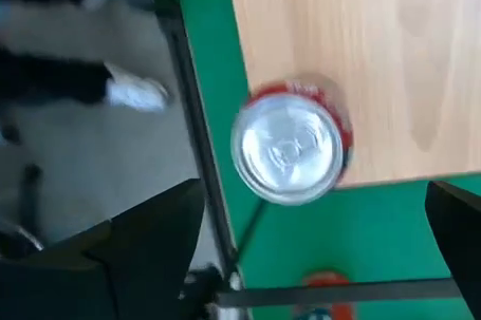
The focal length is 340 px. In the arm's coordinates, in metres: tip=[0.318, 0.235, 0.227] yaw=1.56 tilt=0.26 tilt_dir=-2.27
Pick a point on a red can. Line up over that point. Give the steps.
Red can: at (292, 150)
Where the gripper would land: (328, 151)
Offset right in the image: about -0.017 m
Offset up in the image: about 0.000 m
Image right, in the arm's axes = (cos(yaw), sin(yaw)) = (cos(1.56), sin(1.56)) = (0.011, 1.000)
Image up, in the arm's axes = (-sin(yaw), cos(yaw)) = (-1.000, 0.011)
Move = offset right * image right + offset up * image up = -0.017 * (0.011, 1.000) + 0.000 * (-1.000, 0.011) = (0.000, -0.017) m
Goal = tip + move = (0.318, 0.235) + (0.000, -0.017) = (0.318, 0.218) m
Length of the move = sqrt(0.000^2 + (-0.017)^2) = 0.017 m
Lined up already (within 0.02 m)? 0.017 < 0.02, so yes
